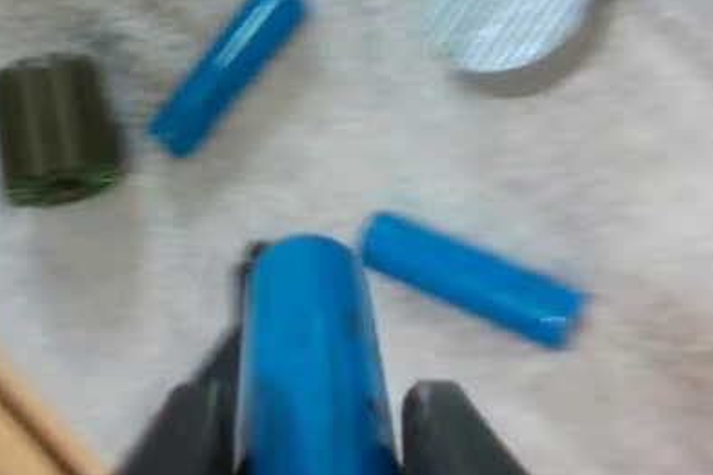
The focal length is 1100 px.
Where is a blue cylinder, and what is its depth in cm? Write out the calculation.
Location: (271, 11)
Endpoints: (207, 51), (249, 83)
Size in pixels = √((249 − 207)² + (83 − 51)²) = 53 px
Physical size ≈ 1.7 cm
Depth = focal length × physical size ÷ size in pixels = 1100 × 1.7 ÷ 53 = 35.3 cm
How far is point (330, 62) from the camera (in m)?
0.356
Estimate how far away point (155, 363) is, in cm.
36.1
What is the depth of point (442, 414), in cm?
9.8
